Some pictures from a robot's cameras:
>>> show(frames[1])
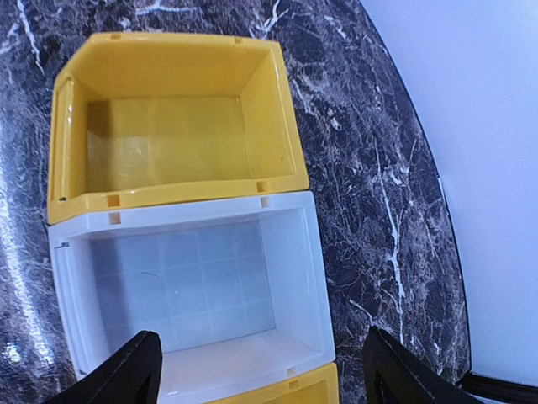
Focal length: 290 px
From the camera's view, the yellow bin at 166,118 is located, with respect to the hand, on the left.
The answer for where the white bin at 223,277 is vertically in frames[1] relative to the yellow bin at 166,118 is down.
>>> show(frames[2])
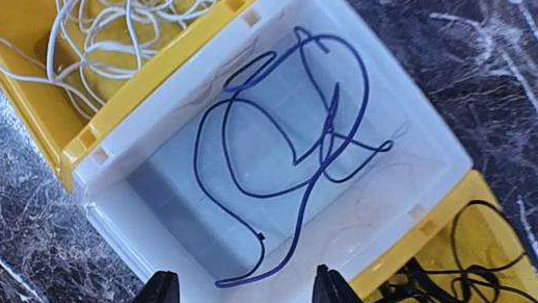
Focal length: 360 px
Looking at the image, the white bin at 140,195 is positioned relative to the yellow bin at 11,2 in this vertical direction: down.
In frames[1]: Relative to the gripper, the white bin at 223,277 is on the left.
